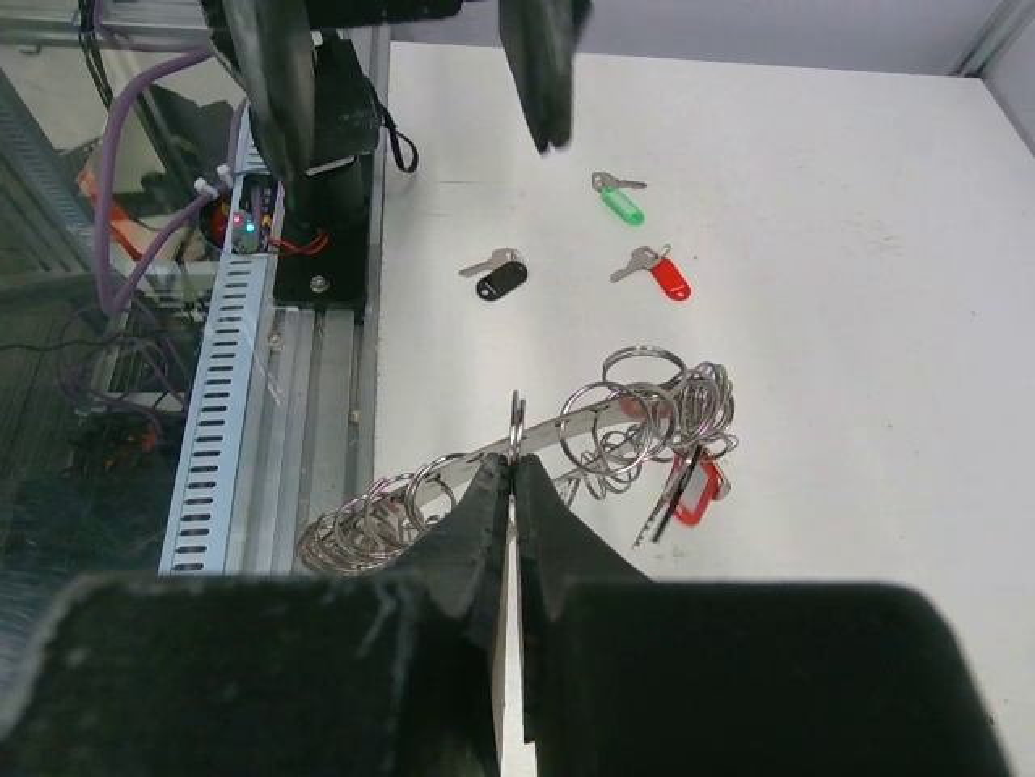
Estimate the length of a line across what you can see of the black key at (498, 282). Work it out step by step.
Actual size: about 4.7 cm
Edges: (480, 295), (525, 265)
Size in the image = sqrt((525 - 480)^2 + (295 - 265)^2) = 54 px
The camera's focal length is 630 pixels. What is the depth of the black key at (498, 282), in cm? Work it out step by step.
Depth = focal length * actual size / size in the image = 630 * 4.7 / 54 = 54.8 cm
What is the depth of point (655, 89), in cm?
67.0
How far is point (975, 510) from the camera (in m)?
0.465
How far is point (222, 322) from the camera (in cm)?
47.3
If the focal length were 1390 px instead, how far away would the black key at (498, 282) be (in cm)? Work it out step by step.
Depth = focal length * actual size / size in the image = 1390 * 4.7 / 54 = 121.0 cm
